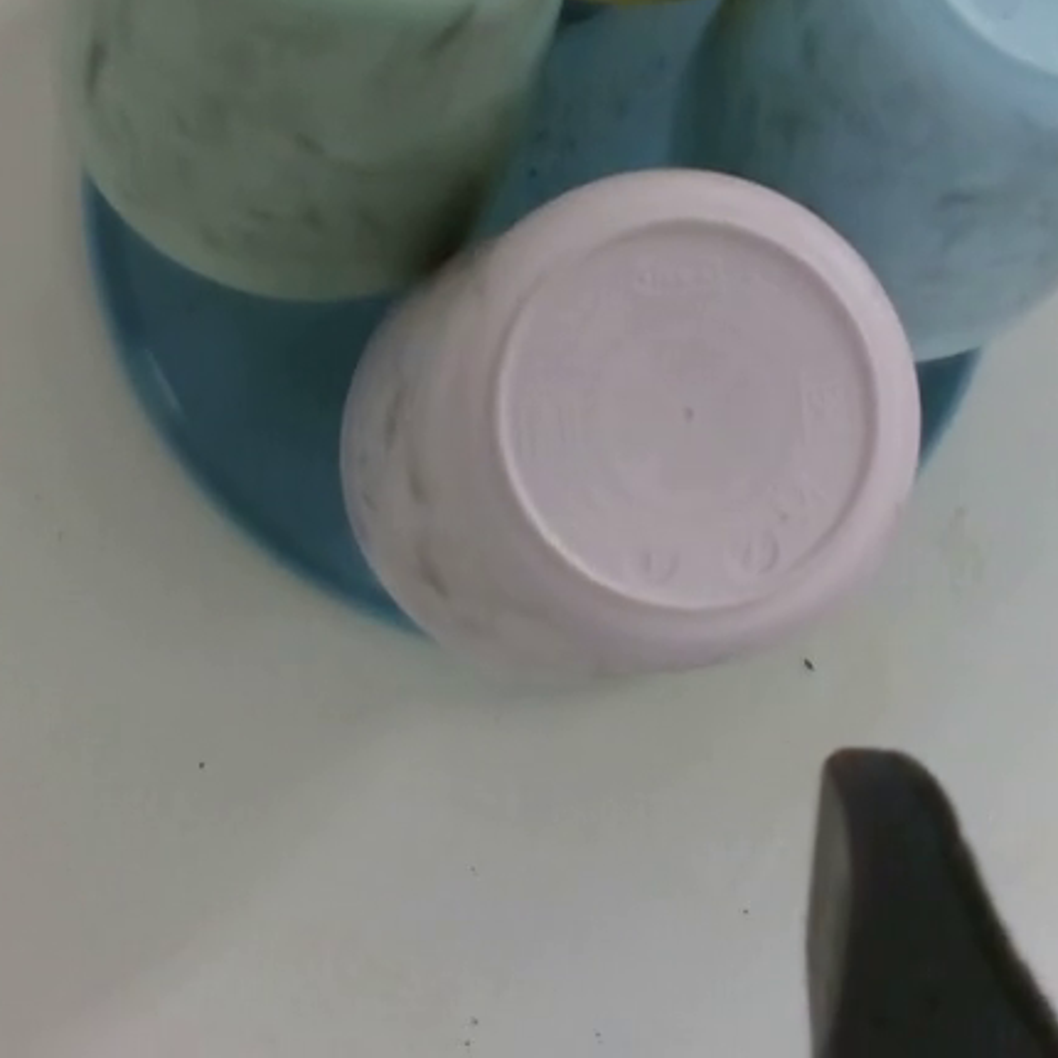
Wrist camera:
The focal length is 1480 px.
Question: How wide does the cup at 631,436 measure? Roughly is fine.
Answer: About 8 cm.

